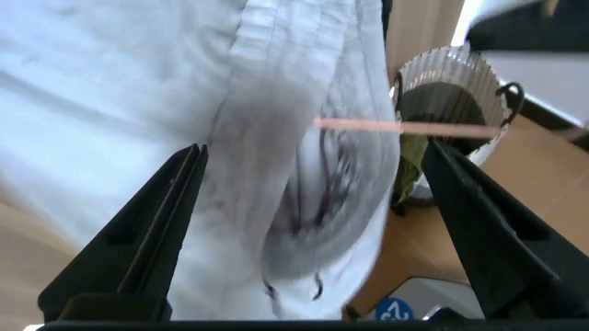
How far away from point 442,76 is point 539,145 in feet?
1.850

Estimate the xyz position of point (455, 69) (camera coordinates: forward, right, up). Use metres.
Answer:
(1.078, 0.598, 0.347)

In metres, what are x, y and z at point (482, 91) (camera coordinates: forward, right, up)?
(0.991, 0.643, 0.246)

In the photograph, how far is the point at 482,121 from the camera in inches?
40.08

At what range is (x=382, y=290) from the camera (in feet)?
3.503

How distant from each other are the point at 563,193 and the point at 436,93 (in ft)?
2.018

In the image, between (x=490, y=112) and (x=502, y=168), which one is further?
(x=502, y=168)

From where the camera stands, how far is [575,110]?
1188 mm

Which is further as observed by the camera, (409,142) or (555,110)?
(555,110)

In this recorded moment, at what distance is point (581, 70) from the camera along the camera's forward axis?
1.112 m

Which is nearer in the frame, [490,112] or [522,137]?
[490,112]

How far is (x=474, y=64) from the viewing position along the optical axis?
1014 millimetres

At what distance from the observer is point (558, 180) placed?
1160mm

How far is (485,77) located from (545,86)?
522 mm

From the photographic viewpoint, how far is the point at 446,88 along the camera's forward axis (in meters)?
1.133

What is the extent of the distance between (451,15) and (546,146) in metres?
0.691

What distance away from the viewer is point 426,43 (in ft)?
4.422

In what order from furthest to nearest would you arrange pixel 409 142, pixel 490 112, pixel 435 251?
1. pixel 435 251
2. pixel 490 112
3. pixel 409 142

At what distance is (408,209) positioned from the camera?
1197 mm

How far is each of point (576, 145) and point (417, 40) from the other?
2.567ft

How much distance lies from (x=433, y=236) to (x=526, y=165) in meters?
0.510

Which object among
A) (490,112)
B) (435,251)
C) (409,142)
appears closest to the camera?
(409,142)

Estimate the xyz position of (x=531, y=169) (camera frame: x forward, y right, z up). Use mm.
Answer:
(1199, 979, -19)
